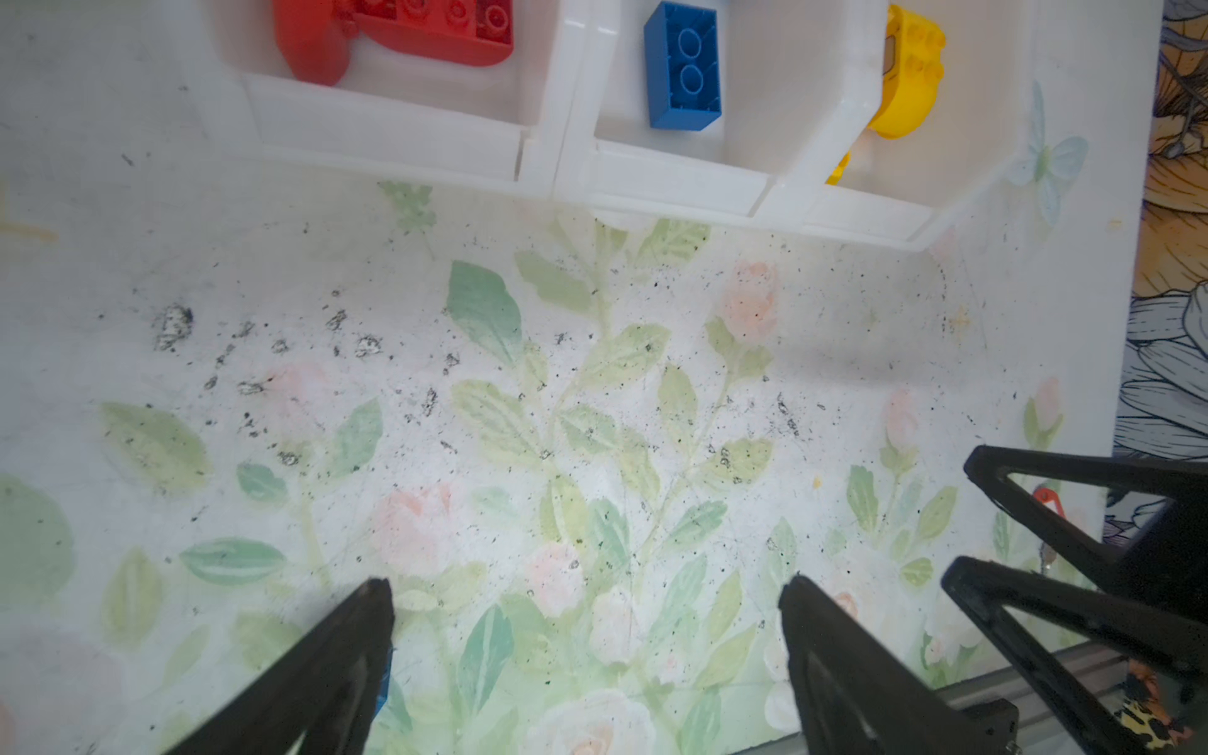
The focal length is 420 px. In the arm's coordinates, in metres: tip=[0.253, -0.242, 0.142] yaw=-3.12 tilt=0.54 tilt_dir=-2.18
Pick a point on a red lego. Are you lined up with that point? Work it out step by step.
Red lego: pixel (450, 29)
Going straight down, the gripper lands at: (499, 461)
Offset right in the picture ≈ -0.023 m
Offset up in the picture ≈ 0.179 m
Picture right, in the arm's axes = (cos(yaw), sin(yaw)) = (cos(-3.12), sin(-3.12)) = (-1.000, -0.022)
Picture up, in the arm's axes = (-sin(yaw), cos(yaw)) = (0.022, -1.000)
Move = offset right × picture right + offset up × picture up = -0.023 × (-1.000, -0.022) + 0.179 × (0.022, -1.000) = (0.027, -0.178) m
Goal = tip + move = (0.253, -0.242) + (0.027, -0.178) = (0.280, -0.420) m
Distance to move = √(0.027² + (-0.178)²) = 0.180 m
Lined up (within 0.02 m)? 0.180 ≥ 0.02, so no
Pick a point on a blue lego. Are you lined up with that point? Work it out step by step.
Blue lego: pixel (681, 27)
Going straight down, the gripper lands at: (499, 461)
Offset right in the picture ≈ 0.089 m
Offset up in the picture ≈ 0.207 m
Picture right, in the arm's axes = (cos(yaw), sin(yaw)) = (cos(-3.12), sin(-3.12)) = (-1.000, -0.022)
Picture up, in the arm's axes = (-sin(yaw), cos(yaw)) = (0.022, -1.000)
Move = offset right × picture right + offset up × picture up = 0.089 × (-1.000, -0.022) + 0.207 × (0.022, -1.000) = (-0.084, -0.209) m
Goal = tip + move = (0.253, -0.242) + (-0.084, -0.209) = (0.169, -0.451) m
Distance to move = √((-0.084)² + (-0.209)²) = 0.225 m
Lined up (within 0.02 m)? 0.225 ≥ 0.02, so no
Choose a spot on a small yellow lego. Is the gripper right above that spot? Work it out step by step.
Small yellow lego: pixel (916, 40)
Going straight down, the gripper lands at: (499, 461)
Offset right in the picture ≈ 0.226 m
Offset up in the picture ≈ 0.215 m
Picture right, in the arm's axes = (cos(yaw), sin(yaw)) = (cos(-3.12), sin(-3.12)) = (-1.000, -0.022)
Picture up, in the arm's axes = (-sin(yaw), cos(yaw)) = (0.022, -1.000)
Move = offset right × picture right + offset up × picture up = 0.226 × (-1.000, -0.022) + 0.215 × (0.022, -1.000) = (-0.221, -0.220) m
Goal = tip + move = (0.253, -0.242) + (-0.221, -0.220) = (0.032, -0.462) m
Distance to move = √((-0.221)² + (-0.220)²) = 0.312 m
Lined up (within 0.02 m)? 0.312 ≥ 0.02, so no
